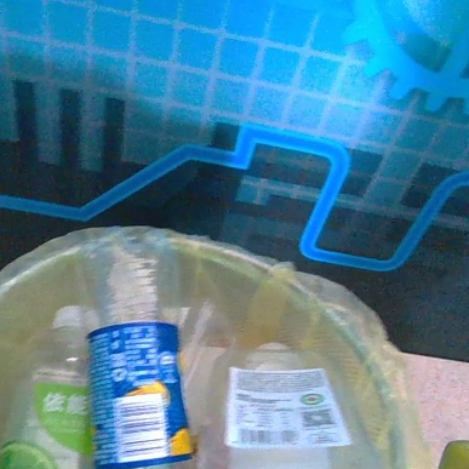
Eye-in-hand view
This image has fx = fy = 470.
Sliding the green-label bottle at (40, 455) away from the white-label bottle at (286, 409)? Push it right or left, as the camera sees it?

left

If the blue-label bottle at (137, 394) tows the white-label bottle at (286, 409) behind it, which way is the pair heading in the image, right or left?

left

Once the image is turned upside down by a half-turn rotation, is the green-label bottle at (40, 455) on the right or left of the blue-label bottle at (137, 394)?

right

